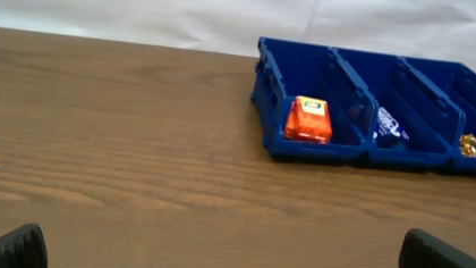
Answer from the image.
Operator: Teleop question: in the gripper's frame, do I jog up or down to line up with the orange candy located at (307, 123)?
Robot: Down
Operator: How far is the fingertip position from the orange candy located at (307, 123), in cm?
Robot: Approximately 30.8 centimetres
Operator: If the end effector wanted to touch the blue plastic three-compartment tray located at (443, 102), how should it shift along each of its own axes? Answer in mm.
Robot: 227 millimetres right, 91 millimetres down and 303 millimetres forward
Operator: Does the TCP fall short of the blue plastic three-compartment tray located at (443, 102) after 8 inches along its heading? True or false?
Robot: True
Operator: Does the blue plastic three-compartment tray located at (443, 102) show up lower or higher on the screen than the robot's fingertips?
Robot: Higher
